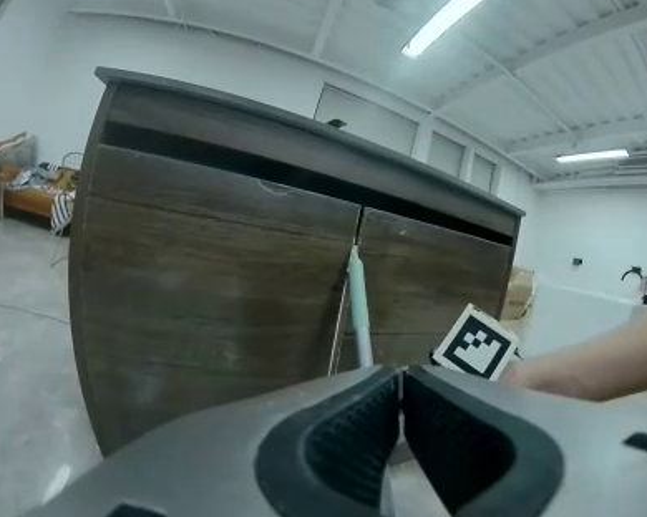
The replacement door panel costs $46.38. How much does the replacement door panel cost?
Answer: The replacement door panel costs $46.38.
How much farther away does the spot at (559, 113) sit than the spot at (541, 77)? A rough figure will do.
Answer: 0.4m.
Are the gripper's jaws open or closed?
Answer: The gripper's jaws are closed, or very nearly so.
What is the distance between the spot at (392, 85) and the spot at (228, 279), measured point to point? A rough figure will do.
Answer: 3.8m.
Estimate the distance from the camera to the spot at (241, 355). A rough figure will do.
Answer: 0.4m.
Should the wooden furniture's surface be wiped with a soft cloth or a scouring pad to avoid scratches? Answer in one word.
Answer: Cloth
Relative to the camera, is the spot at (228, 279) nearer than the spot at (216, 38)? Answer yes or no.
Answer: Yes.
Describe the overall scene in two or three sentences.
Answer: A large dark wood-grain piece of furniture stands in a white room with a pale floor and bright ceiling lights. A slim pale blue-green object is upright in front of it, and someone's arm reaches in from the right beside a black-and-white square marker. Some fabric items are piled up in the background on the left.
